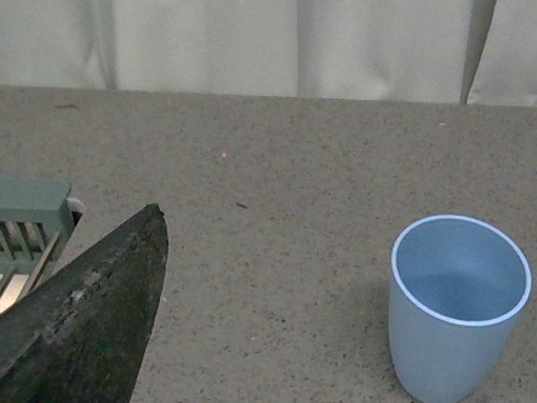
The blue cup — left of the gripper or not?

No

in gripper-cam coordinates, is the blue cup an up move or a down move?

Down

